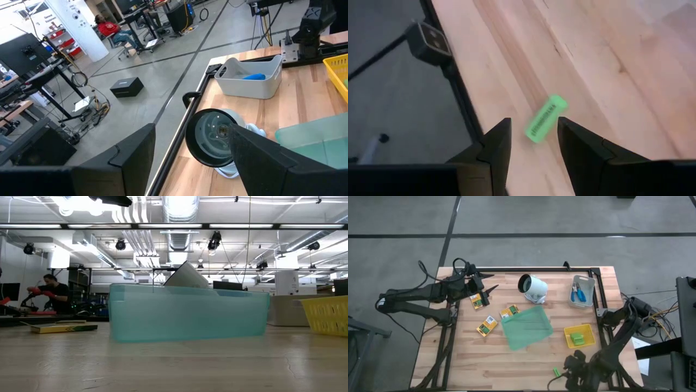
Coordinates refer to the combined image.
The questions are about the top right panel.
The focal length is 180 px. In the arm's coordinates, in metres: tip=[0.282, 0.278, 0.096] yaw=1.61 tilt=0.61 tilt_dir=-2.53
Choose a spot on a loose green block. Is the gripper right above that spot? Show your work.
Loose green block: pixel (544, 118)
Spot straight below the gripper: (561, 124)
Error right in the image ~ -0.017 m
Error up in the image ~ 0.008 m
Image right, in the arm's axes = (cos(yaw), sin(yaw)) = (cos(1.61), sin(1.61)) = (-0.039, 0.999)
Image up, in the arm's axes = (-sin(yaw), cos(yaw)) = (-0.999, -0.039)
Move = error right * image right + error up * image up = -0.017 * (-0.039, 0.999) + 0.008 * (-0.999, -0.039) = (-0.007, -0.017) m
Target = tip + move = (0.282, 0.278) + (-0.007, -0.017) = (0.275, 0.261) m
Distance to move = sqrt((-0.007)**2 + (-0.017)**2) = 0.018 m
Lined up (within 0.02 m)? 0.018 < 0.02, so yes
